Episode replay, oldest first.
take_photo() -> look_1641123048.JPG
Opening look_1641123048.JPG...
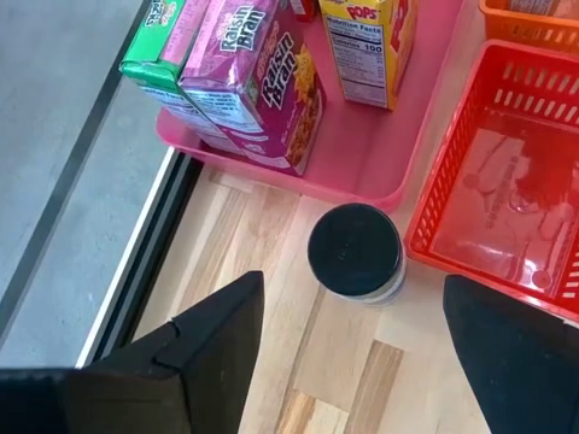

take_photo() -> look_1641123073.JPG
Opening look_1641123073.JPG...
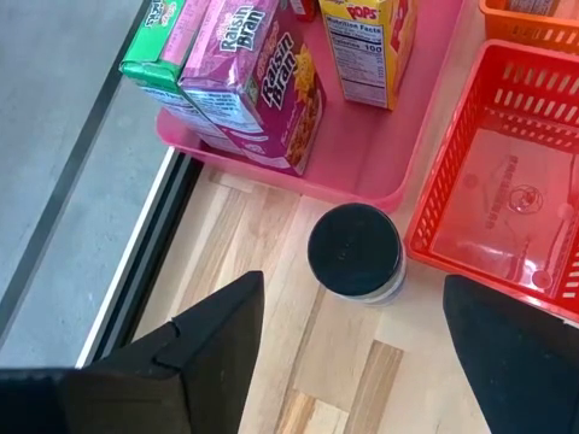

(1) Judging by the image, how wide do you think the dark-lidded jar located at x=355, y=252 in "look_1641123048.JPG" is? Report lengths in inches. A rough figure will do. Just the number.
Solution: 2
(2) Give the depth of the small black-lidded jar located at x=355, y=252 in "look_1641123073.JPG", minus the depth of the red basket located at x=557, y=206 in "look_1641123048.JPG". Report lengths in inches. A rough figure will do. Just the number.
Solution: -3
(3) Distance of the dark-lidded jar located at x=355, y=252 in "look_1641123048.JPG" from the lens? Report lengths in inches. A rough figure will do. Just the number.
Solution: 7
